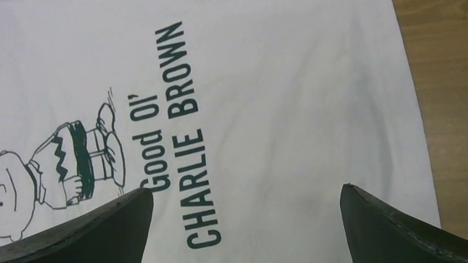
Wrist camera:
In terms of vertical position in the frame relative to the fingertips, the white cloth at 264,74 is further up.
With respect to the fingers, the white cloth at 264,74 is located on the right.
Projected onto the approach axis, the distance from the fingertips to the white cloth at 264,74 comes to 15cm.
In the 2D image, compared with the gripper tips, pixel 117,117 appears higher.
